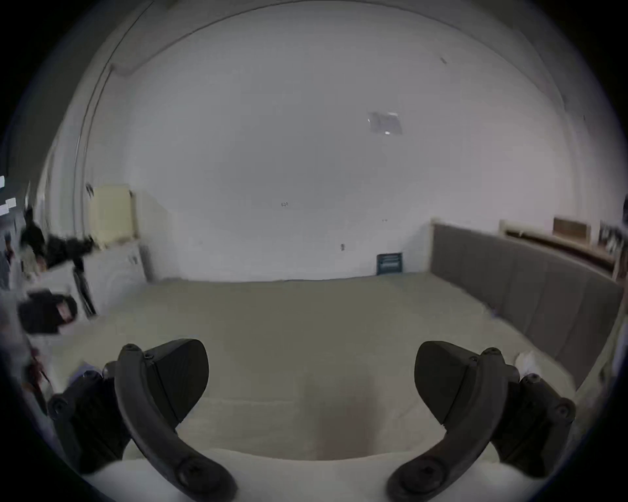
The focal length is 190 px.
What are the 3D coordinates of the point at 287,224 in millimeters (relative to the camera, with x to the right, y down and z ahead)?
(-167, -164, 1126)

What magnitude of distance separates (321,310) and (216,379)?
489 millimetres

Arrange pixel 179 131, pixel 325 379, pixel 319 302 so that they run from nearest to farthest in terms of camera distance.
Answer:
pixel 325 379, pixel 319 302, pixel 179 131

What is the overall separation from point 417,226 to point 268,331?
3.534ft

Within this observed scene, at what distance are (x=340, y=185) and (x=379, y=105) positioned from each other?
2.113 ft

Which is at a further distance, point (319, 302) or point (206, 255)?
point (206, 255)

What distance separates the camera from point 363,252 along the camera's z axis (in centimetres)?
115.2

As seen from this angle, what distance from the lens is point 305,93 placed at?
929 millimetres

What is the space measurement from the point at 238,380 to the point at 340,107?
4.688 ft

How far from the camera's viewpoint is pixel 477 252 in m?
0.613

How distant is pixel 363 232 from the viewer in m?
1.126

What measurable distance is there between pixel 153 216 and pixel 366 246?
5.498 ft

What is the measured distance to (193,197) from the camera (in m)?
1.100

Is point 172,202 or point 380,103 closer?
point 380,103

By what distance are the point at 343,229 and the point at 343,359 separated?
796mm

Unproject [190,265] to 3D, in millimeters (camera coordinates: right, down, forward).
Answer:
(-943, 111, 1210)

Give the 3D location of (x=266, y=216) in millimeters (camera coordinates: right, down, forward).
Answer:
(-295, -217, 1119)

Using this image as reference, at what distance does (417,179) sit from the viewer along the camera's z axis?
1.034m

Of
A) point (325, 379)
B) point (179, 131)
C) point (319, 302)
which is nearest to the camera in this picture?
point (325, 379)

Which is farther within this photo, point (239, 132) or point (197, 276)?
point (197, 276)

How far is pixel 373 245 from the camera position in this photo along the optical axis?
1.140 m

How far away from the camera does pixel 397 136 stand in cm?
97.8

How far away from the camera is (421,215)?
1.083 metres
